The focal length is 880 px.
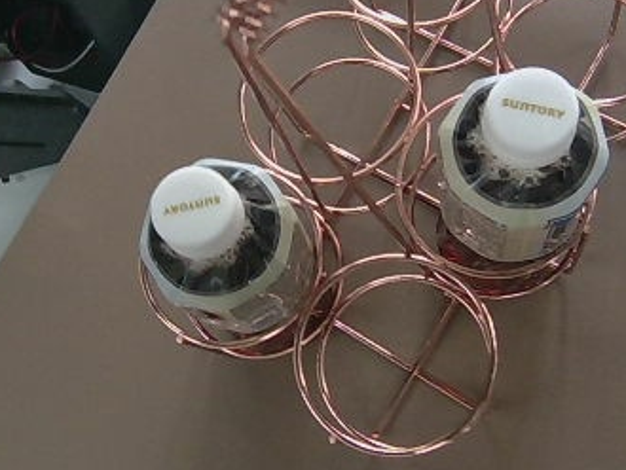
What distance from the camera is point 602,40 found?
0.505m

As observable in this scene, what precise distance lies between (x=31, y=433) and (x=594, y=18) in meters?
0.408

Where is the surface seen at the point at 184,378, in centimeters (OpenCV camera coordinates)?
(-7.3, 8.2, 50.9)

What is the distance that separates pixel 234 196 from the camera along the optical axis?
0.304 meters

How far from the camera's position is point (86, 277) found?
1.755 ft

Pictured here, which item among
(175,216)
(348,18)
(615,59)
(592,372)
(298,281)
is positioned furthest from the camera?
(348,18)

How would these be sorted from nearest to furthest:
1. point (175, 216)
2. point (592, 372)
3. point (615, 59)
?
point (175, 216) < point (592, 372) < point (615, 59)

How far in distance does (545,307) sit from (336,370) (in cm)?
11.9

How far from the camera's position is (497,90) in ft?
0.963

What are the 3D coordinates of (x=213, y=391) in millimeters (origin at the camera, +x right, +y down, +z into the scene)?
(-57, 89, 504)

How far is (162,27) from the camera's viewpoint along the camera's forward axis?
0.562 m

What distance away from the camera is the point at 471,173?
31.7cm

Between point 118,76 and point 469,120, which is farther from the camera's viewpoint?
point 118,76

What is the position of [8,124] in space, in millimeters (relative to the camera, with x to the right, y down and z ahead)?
(-194, -71, 560)

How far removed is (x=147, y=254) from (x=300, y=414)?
0.652 ft

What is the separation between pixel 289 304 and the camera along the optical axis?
1.221 feet

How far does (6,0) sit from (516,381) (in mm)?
401

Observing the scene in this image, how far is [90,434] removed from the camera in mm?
513

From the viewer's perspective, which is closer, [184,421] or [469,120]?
[469,120]

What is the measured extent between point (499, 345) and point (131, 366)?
21.1 centimetres

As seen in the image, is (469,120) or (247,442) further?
(247,442)

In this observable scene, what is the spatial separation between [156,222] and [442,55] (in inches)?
10.75

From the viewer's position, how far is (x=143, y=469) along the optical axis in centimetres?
50.2
